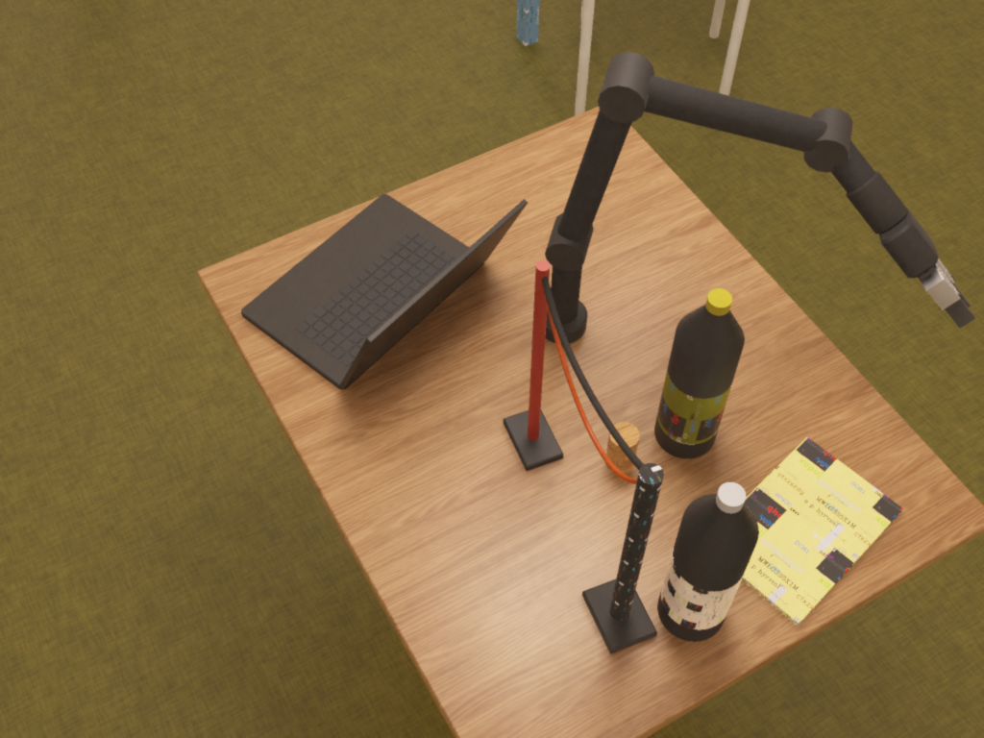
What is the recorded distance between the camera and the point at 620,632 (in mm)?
1473

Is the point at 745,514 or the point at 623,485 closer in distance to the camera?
the point at 745,514

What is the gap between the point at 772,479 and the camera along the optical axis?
63.30 inches

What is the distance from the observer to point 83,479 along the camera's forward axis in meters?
2.54

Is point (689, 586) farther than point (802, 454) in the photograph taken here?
No

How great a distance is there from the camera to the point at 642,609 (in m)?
1.49

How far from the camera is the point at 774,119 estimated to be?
4.690ft

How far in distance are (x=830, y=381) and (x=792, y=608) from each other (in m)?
0.38

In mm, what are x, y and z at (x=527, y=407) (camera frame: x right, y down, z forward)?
(51, 57, 1687)

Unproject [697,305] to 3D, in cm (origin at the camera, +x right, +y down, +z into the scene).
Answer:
(32.0, -10.0, 179.7)

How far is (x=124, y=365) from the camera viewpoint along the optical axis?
2.71m

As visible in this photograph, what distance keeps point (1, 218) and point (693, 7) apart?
2058mm

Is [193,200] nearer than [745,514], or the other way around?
[745,514]

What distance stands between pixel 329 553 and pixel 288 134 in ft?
4.20

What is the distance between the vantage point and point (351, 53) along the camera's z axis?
10.981ft

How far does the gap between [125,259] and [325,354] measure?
1.37 meters

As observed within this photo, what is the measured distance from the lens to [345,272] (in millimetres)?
1818
